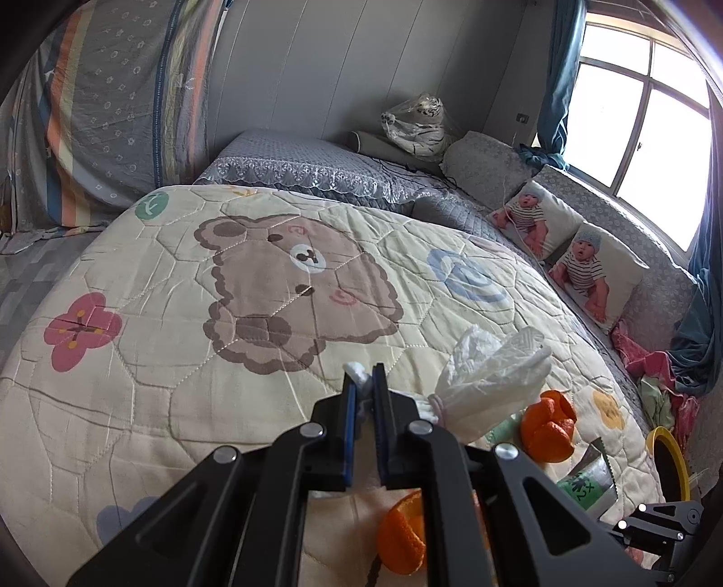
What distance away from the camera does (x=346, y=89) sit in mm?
1568

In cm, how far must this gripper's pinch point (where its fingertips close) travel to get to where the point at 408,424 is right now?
5.4

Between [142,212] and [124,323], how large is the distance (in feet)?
0.685

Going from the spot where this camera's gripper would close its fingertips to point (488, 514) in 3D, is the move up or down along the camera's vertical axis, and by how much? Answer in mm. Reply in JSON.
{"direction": "down", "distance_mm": 21}

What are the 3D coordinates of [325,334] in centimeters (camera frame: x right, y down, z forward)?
(-2.8, 2.1, 21.1)

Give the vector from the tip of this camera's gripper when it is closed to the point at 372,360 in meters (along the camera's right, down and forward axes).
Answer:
(0.008, 0.005, 0.074)

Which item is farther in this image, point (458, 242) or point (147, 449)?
point (458, 242)

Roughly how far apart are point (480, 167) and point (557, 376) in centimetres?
180.8

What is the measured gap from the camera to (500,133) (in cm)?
181.1

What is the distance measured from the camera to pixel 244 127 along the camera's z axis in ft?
5.086

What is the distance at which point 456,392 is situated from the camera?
0.402ft

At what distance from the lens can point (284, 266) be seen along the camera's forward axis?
0.853 ft

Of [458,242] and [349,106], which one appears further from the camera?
[349,106]

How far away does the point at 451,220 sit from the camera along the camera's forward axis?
1046 mm

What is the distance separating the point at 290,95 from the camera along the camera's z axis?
58.83 inches

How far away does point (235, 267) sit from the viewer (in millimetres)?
240

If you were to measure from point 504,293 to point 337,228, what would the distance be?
9.53 inches

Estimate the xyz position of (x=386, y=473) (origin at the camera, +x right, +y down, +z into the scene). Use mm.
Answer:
(6, 43, 63)

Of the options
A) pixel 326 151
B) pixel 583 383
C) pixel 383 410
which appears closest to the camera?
pixel 383 410

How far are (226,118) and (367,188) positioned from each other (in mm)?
1303

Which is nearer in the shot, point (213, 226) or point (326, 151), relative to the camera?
point (213, 226)

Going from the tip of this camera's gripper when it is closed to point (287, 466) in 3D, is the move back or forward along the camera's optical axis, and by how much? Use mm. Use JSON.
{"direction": "back", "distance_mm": 70}

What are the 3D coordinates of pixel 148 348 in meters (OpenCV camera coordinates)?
(-0.149, 0.029, 0.150)

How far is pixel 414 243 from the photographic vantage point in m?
0.375

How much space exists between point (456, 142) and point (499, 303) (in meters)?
2.099

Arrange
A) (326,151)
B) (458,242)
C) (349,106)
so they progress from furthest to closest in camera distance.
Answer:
(349,106)
(326,151)
(458,242)

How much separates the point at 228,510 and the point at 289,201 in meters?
0.391
